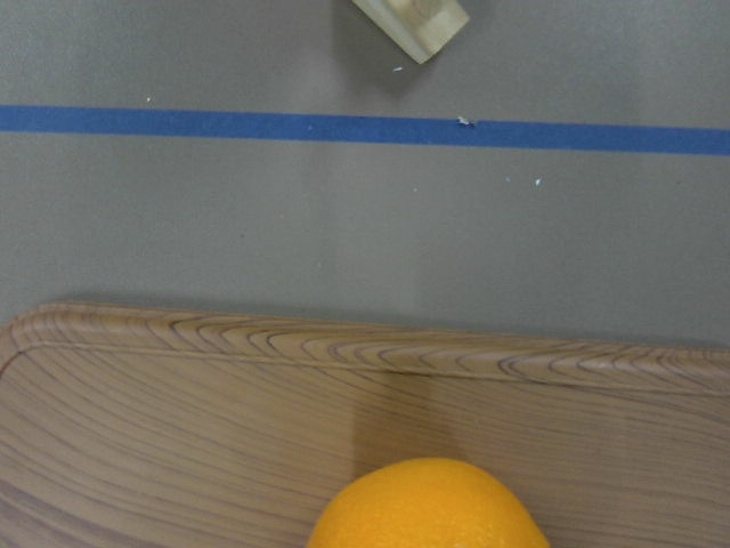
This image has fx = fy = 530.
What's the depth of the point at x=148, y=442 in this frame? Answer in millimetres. 185 millimetres
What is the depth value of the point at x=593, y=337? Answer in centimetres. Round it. 20 centimetres
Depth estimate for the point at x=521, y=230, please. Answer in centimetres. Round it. 20 centimetres
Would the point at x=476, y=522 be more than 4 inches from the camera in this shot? yes
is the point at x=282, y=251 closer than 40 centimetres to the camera yes
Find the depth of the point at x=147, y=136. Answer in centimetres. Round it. 20 centimetres
